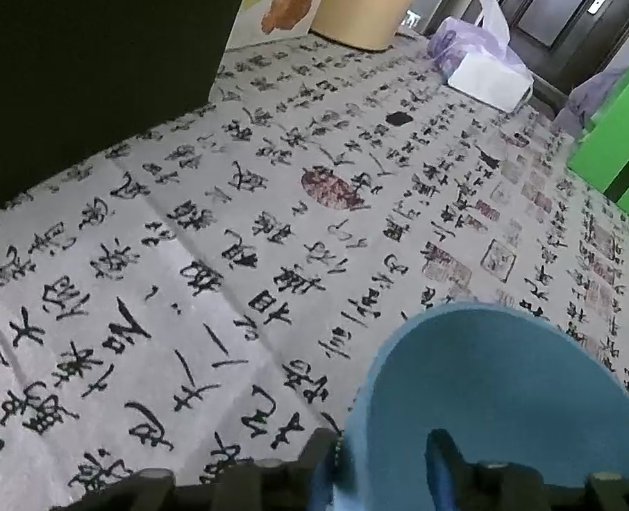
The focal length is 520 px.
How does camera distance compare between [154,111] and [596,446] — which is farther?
[154,111]

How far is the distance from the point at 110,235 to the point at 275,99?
0.218 m

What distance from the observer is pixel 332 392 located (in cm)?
24.2

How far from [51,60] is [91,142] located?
76 millimetres

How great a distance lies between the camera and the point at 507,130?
1.961 ft

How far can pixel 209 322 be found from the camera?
245 mm

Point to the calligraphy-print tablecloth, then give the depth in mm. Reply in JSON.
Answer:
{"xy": [125, 296], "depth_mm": 238}

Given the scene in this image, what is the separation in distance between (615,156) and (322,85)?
384 millimetres

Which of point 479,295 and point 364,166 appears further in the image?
point 364,166

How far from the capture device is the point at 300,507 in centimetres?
9.0

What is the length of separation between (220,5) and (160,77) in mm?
61

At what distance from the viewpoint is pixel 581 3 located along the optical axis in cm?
401.8

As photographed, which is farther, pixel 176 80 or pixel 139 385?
pixel 176 80

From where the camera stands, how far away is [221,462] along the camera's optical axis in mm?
197

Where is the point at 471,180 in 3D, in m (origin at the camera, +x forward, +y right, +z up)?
(0.455, 0.140, 0.070)

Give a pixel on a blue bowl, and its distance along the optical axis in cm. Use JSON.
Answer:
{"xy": [513, 406], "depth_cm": 20.0}

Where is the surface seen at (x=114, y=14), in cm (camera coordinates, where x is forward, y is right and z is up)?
(23.5, -10.6, 12.6)

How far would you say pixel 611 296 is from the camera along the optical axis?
41.5 cm

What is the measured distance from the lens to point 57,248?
24.2 centimetres
